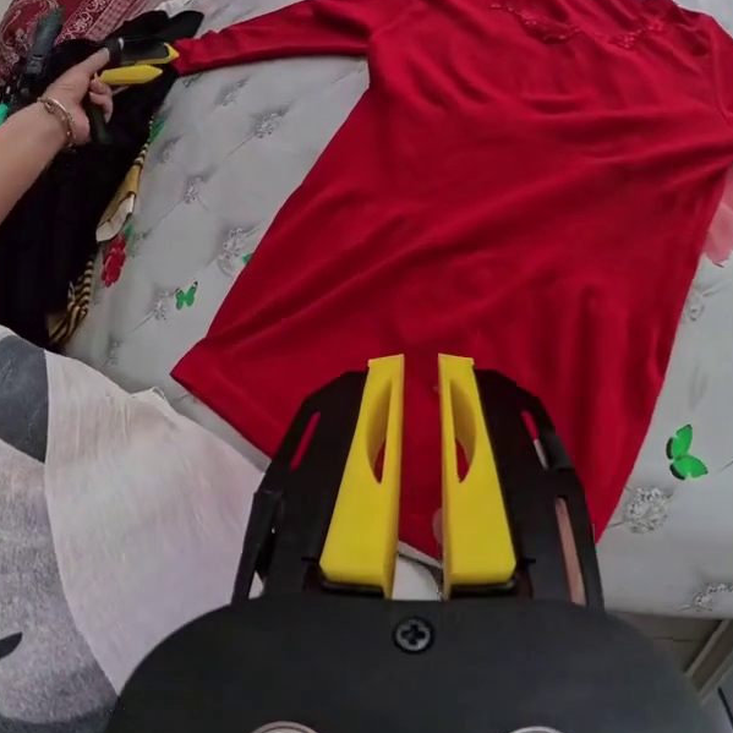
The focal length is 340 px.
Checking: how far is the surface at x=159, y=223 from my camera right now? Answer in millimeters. 466
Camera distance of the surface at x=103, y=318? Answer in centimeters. 51.9
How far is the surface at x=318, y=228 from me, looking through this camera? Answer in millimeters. 338
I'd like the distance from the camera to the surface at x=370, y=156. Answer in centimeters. 32.1
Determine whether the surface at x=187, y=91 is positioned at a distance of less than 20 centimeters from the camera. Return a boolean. false
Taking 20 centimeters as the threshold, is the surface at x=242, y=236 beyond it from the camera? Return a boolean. true
